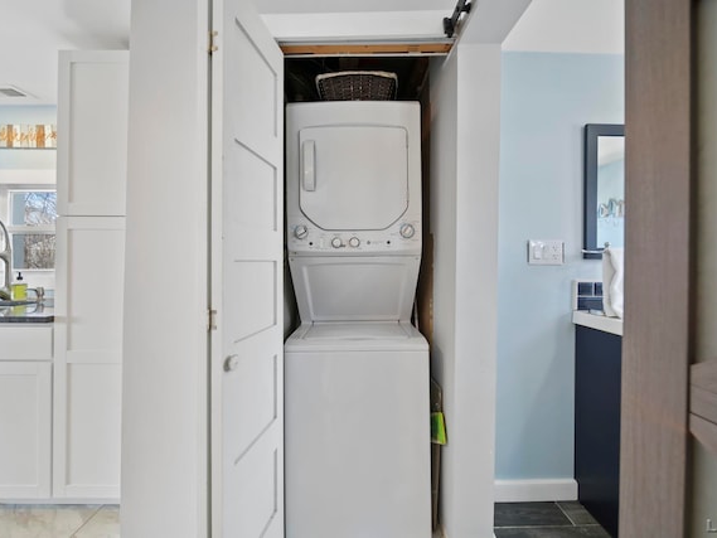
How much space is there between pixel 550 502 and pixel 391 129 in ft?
6.97

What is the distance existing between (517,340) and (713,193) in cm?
189

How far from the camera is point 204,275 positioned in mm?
1164

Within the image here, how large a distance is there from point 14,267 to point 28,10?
5.93 feet

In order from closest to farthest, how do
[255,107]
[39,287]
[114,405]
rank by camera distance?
[255,107]
[114,405]
[39,287]

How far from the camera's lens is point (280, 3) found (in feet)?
5.34

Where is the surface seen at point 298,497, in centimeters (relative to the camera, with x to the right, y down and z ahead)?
(-26, 98, 176)

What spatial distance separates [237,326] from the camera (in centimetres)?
127

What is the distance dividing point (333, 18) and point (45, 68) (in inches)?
71.5

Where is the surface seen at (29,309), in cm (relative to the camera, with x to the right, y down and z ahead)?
(-192, 23, 237)

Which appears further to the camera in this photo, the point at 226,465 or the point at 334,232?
the point at 334,232

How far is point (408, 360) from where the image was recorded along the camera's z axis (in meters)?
1.79

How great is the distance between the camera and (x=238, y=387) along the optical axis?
129cm

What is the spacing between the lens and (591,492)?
2061 mm

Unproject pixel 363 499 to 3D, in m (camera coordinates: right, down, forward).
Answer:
(0.02, 0.99, 1.76)

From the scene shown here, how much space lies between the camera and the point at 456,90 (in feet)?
5.44

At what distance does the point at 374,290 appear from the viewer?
2139mm

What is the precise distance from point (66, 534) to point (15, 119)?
2.66 m

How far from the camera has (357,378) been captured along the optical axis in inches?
70.5

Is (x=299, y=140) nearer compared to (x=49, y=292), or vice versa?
(x=299, y=140)

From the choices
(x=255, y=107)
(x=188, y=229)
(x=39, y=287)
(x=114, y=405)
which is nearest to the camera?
(x=188, y=229)

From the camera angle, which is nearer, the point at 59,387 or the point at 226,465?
the point at 226,465

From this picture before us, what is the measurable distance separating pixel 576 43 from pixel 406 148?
42.2 inches
